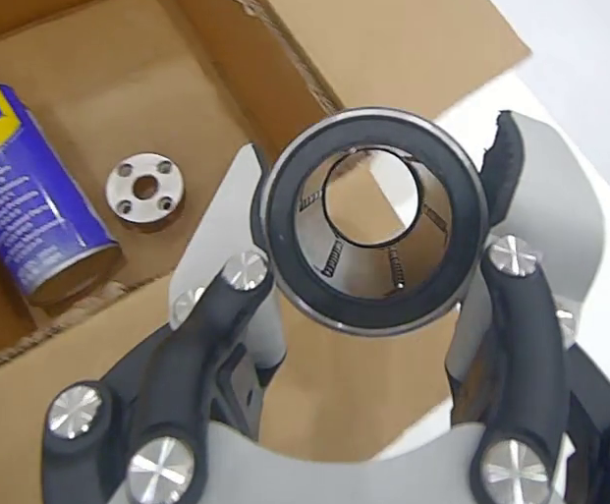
Operator: please estimate depth for the metal sleeve at [376, 271]
Robot: Maybe 11.4 centimetres.
Operator: How much is the distance from the metal sleeve at [376, 271] to point [322, 454]?
Robot: That's roughly 14.2 centimetres.
Operator: Depth to point [322, 454], please.
Robot: 22.8 centimetres from the camera.
Operator: which of point [413, 37] and point [160, 417] does the camera see from farther away
Robot: Point [413, 37], I'd say.
Operator: how far is point [160, 417] from point [243, 469] in real life
Robot: Close to 1.5 centimetres.
Operator: What's the straight distance from point [562, 344] over to point [88, 240]?
Robot: 30.8 centimetres
Operator: how much behind point [562, 344] is point [88, 240]
Robot: 24.7 centimetres.
